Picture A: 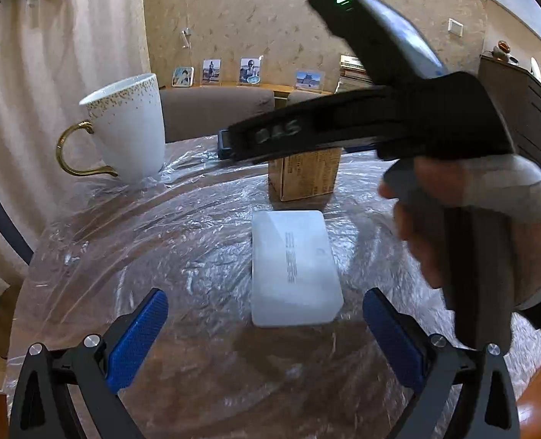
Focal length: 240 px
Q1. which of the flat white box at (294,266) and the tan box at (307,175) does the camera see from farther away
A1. the tan box

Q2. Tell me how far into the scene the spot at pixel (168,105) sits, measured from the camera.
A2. approximately 113.8 centimeters

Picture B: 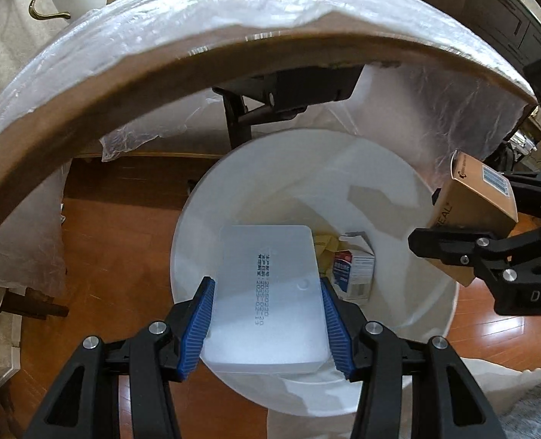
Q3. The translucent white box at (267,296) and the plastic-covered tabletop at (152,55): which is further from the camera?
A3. the translucent white box

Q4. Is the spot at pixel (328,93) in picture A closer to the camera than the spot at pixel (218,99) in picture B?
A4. no

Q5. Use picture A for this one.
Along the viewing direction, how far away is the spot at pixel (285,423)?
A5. approximately 9.3 centimeters

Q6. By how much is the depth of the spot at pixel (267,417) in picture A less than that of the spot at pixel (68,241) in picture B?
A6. 81.0 centimeters

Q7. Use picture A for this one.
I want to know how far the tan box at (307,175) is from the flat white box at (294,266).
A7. approximately 9.2 centimeters

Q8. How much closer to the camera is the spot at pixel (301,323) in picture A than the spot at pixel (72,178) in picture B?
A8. 92.9 centimeters

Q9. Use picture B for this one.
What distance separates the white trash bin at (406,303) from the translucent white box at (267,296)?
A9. approximately 22.9 centimeters

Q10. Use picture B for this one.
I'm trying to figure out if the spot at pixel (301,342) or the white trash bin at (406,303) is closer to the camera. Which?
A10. the spot at pixel (301,342)

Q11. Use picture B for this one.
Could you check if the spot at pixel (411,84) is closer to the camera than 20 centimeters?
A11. no

